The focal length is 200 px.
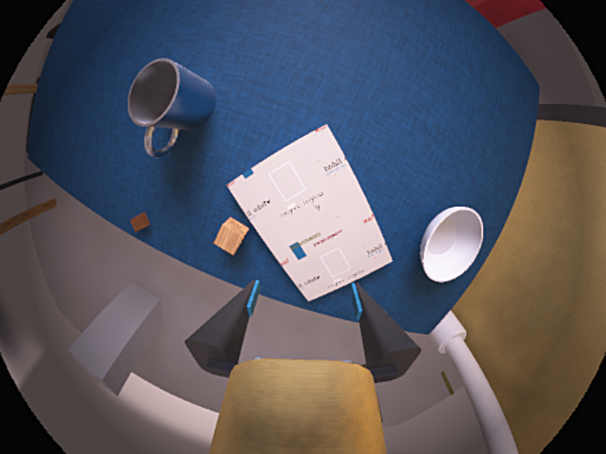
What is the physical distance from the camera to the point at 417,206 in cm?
26.0

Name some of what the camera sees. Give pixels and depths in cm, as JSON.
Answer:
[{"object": "bowl", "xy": [451, 242], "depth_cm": 27.6}, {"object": "block", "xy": [231, 235], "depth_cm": 24.6}, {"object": "book", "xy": [313, 214], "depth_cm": 25.2}, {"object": "mug", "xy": [159, 95], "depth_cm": 17.3}]

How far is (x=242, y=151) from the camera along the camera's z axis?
23.8 cm

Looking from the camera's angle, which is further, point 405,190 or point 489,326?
point 489,326

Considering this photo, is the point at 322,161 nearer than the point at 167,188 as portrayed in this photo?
Yes

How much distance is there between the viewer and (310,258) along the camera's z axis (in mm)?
274

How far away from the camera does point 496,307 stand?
1.033 ft

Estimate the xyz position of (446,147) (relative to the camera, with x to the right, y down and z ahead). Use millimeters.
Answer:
(207, -115, 227)

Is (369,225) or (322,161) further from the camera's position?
(369,225)

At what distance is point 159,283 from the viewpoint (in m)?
1.31

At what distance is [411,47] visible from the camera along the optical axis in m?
0.18

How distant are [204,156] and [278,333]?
1537 mm

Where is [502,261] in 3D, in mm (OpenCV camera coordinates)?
(521, 91, 345)

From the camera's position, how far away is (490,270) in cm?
37.7

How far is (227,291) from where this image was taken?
1304 mm

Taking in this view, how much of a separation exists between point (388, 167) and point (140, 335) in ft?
6.04

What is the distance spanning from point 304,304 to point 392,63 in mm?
388

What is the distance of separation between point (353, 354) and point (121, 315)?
198.6 centimetres
